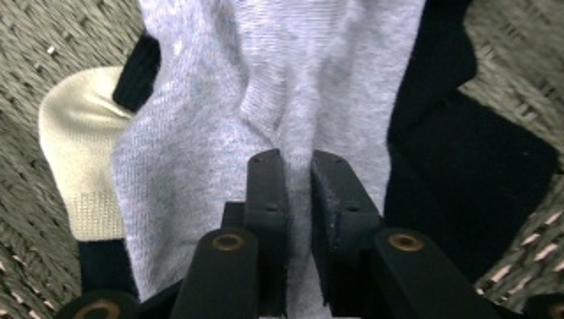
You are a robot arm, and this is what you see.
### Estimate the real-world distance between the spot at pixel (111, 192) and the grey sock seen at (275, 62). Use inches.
Around 3.1 in.

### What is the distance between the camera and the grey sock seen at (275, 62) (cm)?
Around 9.9 cm.

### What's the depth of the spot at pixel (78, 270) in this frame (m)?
Around 0.171 m.

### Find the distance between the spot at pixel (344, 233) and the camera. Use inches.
Around 3.0 in.

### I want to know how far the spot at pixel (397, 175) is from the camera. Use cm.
Around 12.4 cm.

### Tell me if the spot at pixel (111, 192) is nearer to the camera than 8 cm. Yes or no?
No.

